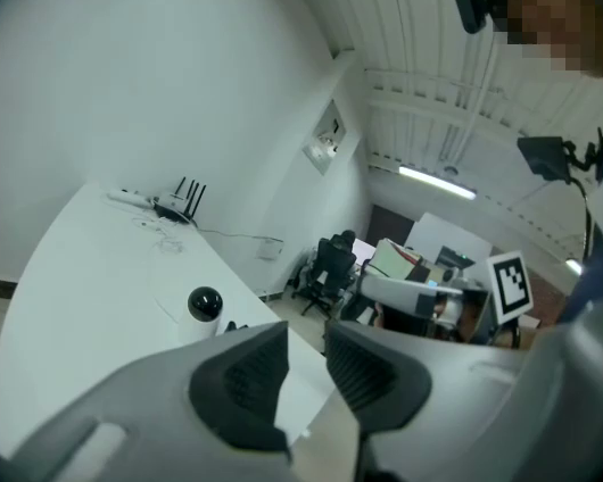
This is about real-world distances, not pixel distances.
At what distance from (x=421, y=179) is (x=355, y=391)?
115.35 inches

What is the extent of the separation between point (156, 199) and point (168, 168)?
0.199 meters

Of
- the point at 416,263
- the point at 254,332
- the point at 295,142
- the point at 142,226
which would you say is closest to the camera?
the point at 254,332

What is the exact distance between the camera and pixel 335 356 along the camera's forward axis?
3.86 inches

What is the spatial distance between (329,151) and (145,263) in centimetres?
168.9

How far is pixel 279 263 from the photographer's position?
5.916ft

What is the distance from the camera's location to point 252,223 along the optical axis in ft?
4.416

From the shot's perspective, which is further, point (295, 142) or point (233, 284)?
point (295, 142)

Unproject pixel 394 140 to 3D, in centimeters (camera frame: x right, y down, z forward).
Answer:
(148.6, -160.6, 231.7)

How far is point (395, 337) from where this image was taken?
78mm

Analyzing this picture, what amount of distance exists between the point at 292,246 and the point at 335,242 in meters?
0.516

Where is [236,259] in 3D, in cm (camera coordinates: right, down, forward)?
(-51.4, 14.9, 129.2)

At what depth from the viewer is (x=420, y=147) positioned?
2.107 metres

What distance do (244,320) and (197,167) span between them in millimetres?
981

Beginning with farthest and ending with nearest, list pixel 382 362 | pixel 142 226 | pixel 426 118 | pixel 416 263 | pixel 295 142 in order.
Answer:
pixel 426 118
pixel 295 142
pixel 416 263
pixel 142 226
pixel 382 362

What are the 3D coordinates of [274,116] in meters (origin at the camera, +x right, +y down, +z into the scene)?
(-0.203, -0.963, 1.139)

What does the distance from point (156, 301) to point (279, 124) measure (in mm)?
1417

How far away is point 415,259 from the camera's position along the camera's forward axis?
42.37 inches

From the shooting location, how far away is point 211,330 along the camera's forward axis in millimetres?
258

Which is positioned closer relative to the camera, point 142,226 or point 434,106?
point 142,226

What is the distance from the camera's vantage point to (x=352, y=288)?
2.212 meters

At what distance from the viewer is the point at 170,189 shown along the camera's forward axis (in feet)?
2.788
